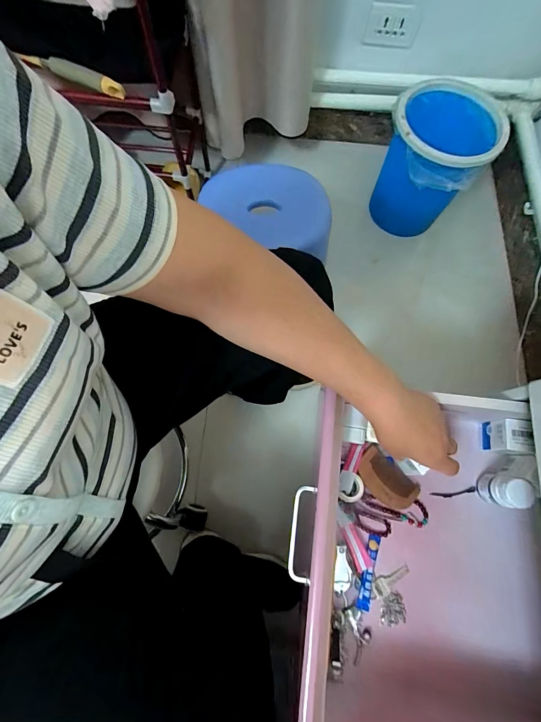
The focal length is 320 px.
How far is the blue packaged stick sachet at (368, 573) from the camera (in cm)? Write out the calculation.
Endpoints: (375, 533), (361, 612)
Actual size ≈ 9.9 cm
Apparent size = √((375 − 361)² + (612 − 533)²) = 80 px
Depth = focal length × actual size / apparent size = 320 × 9.9 / 80 = 39.6 cm
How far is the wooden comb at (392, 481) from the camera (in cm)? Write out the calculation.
Endpoints: (362, 453), (415, 501)
Actual size ≈ 9.5 cm
Apparent size = √((415 − 362)² + (501 − 453)²) = 72 px
Depth = focal length × actual size / apparent size = 320 × 9.5 / 72 = 42.2 cm
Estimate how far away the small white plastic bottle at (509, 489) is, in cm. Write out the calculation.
Endpoints: (475, 484), (535, 498)
Actual size ≈ 7.6 cm
Apparent size = √((535 − 475)² + (498 − 484)²) = 62 px
Depth = focal length × actual size / apparent size = 320 × 7.6 / 62 = 39.2 cm
